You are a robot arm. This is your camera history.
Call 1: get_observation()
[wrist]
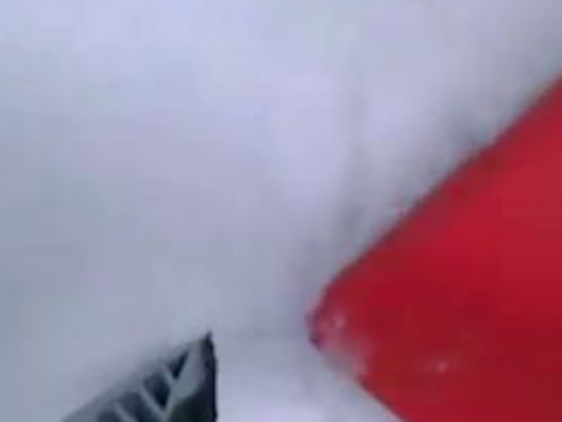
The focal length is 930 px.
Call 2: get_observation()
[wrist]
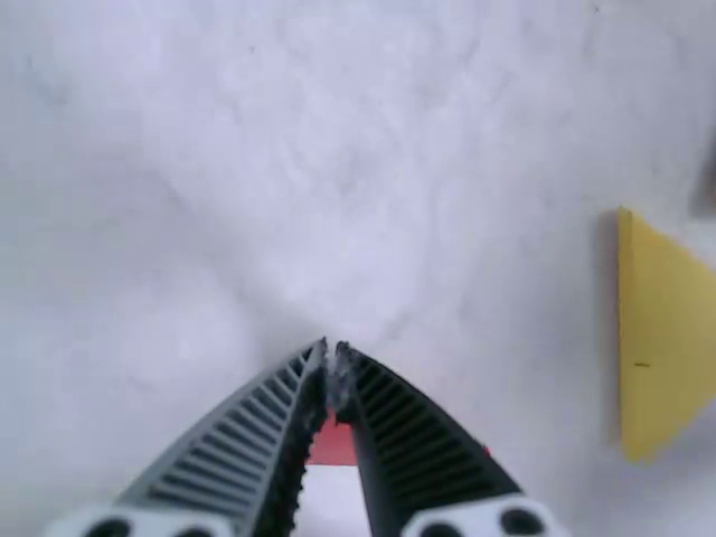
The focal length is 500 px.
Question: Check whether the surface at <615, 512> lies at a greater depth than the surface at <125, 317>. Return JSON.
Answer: {"value": true}

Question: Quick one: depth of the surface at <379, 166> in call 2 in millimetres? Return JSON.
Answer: {"value_mm": 148}

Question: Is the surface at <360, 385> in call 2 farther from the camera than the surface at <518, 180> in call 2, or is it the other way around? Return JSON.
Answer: {"value": "surface at <518, 180> in call 2"}

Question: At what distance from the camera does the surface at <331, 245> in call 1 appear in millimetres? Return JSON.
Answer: {"value_mm": 118}

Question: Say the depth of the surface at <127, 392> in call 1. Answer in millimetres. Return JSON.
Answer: {"value_mm": 112}

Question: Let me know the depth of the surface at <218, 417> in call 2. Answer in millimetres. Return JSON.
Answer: {"value_mm": 97}

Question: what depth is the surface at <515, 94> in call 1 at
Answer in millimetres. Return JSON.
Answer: {"value_mm": 111}

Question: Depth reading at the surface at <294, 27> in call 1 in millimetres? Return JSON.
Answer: {"value_mm": 107}

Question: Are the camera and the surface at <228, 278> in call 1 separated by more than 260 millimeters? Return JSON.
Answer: {"value": false}

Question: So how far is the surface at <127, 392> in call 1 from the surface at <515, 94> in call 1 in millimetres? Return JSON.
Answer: {"value_mm": 58}

